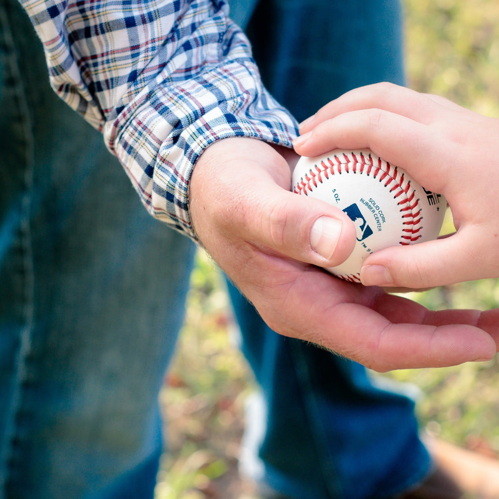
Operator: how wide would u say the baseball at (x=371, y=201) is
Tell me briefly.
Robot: Around 7 cm across.
